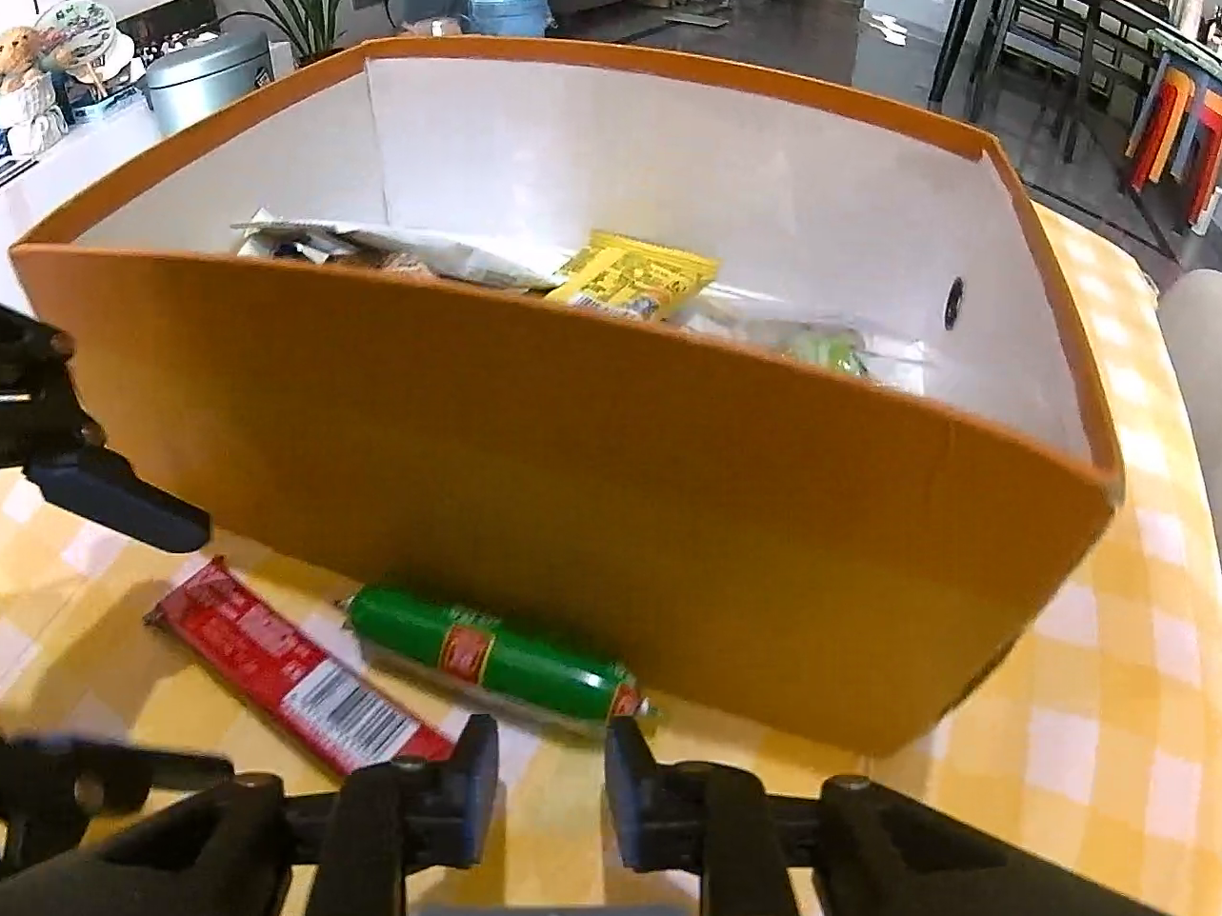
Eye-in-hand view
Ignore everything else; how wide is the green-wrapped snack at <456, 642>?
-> 0.7 in
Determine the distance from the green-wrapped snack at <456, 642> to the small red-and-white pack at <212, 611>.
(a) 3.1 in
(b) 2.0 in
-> a
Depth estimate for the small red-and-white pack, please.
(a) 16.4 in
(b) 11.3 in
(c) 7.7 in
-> c
